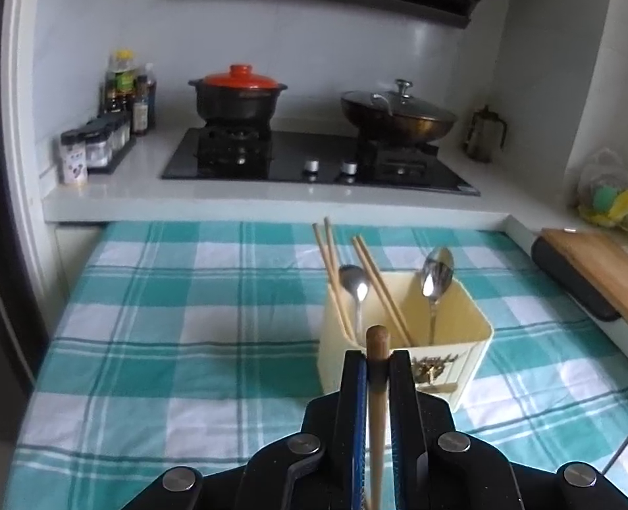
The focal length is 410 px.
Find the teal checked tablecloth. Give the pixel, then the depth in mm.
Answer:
[165,350], 488 mm

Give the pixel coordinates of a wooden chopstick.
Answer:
(374, 449)

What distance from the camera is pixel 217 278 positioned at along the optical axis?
2.079ft

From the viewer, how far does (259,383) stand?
46.2 centimetres

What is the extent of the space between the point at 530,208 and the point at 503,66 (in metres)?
0.611

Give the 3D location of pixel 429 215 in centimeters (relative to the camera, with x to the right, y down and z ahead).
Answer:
(24.6, -8.5, 84.4)

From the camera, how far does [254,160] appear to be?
3.122 ft

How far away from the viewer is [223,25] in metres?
1.077

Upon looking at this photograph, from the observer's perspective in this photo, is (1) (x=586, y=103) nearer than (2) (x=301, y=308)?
No

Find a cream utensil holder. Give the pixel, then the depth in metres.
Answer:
(466, 350), 0.373 metres

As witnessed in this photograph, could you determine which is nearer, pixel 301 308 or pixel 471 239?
pixel 301 308

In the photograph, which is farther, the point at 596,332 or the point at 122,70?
the point at 122,70

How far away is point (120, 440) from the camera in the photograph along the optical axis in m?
0.364

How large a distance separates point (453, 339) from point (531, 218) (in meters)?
0.589

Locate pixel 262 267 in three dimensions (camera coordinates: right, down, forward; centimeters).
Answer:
(-8.5, 2.0, 67.4)

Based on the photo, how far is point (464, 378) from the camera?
1.304 ft

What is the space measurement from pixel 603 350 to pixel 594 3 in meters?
0.910

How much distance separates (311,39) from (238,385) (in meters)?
1.069

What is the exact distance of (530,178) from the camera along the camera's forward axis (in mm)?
1090

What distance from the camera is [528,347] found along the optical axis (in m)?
0.551
